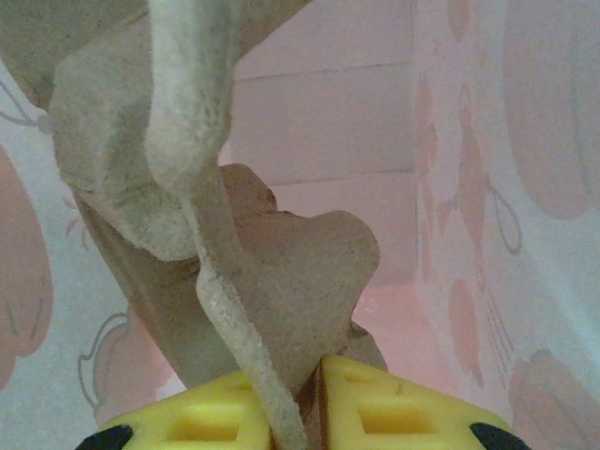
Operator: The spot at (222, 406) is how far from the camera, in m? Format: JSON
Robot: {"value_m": 0.071}
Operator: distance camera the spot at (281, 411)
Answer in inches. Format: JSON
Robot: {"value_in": 2.7}
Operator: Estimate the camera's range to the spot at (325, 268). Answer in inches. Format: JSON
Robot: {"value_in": 4.0}
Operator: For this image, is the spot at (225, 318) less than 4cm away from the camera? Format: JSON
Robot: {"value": false}
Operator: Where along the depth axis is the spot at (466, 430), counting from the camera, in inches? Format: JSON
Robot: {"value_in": 2.4}
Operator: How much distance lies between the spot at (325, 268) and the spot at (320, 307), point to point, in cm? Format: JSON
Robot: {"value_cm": 1.0}
